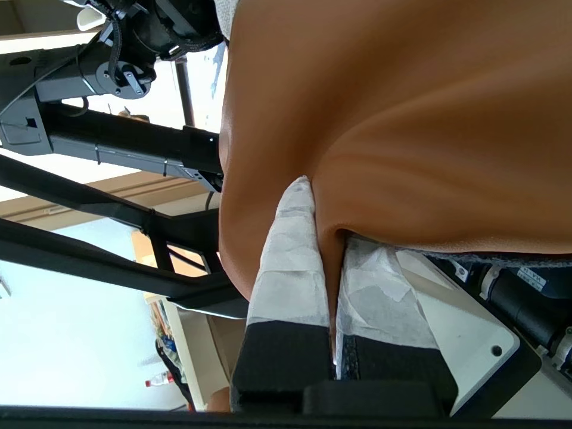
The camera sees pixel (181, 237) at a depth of 29.5 centimeters.
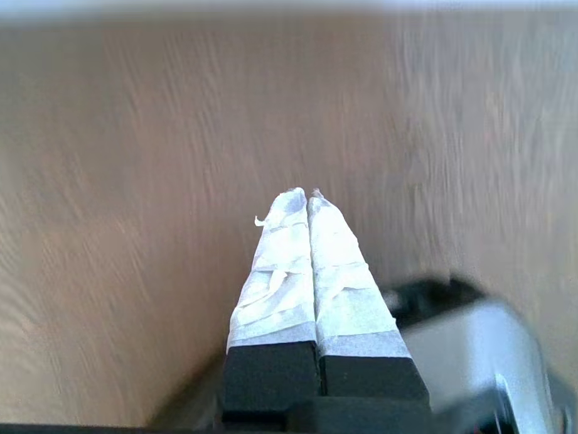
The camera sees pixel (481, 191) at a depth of 73.3 centimeters.
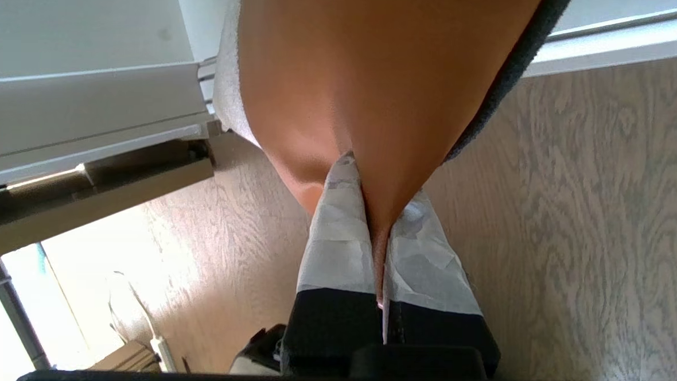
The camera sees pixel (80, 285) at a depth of 177.0 centimeters.
